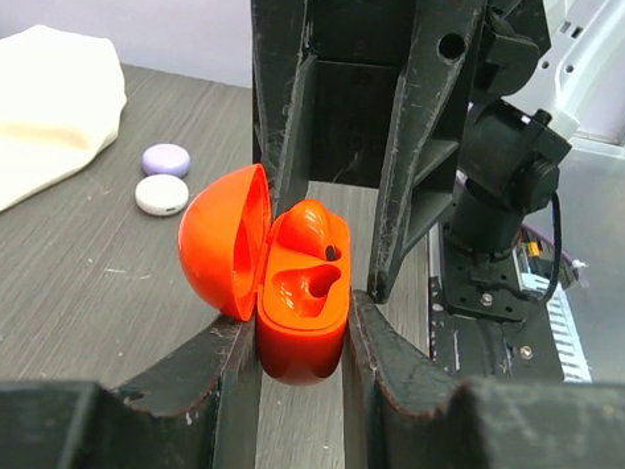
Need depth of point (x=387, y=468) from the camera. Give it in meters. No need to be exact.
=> 0.06 m
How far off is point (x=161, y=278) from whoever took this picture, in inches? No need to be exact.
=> 17 in
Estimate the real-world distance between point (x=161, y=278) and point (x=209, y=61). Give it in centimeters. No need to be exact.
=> 42 cm
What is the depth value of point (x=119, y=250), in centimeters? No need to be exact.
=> 44 cm
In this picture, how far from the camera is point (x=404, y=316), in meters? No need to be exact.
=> 0.43 m
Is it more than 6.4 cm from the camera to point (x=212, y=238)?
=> yes
